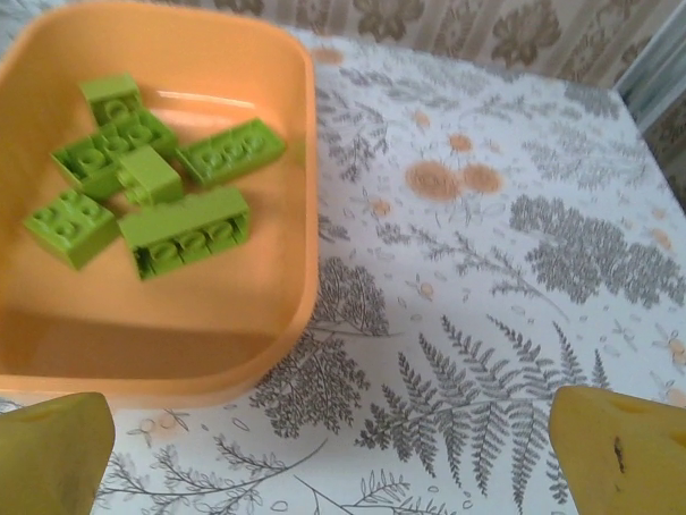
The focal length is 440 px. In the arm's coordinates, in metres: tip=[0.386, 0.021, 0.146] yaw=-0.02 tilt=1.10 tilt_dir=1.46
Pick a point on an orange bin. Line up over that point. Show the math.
Orange bin: at (130, 345)
Going straight down, the gripper lands at: (283, 499)
Error right in the picture ≈ -0.078 m
Error up in the picture ≈ 0.064 m
Picture right, in the arm's axes = (cos(yaw), sin(yaw)) = (cos(-0.02), sin(-0.02)) = (1.000, -0.020)
Picture up, in the arm's axes = (-sin(yaw), cos(yaw)) = (0.020, 1.000)
Move = error right × picture right + error up × picture up = -0.078 × (1.000, -0.020) + 0.064 × (0.020, 1.000) = (-0.077, 0.066) m
New position = tip + move = (0.386, 0.021) + (-0.077, 0.066) = (0.309, 0.087) m
Distance to move = √((-0.077)² + 0.066²) = 0.101 m
Already lined up (within 0.02 m)? 0.101 ≥ 0.02, so no
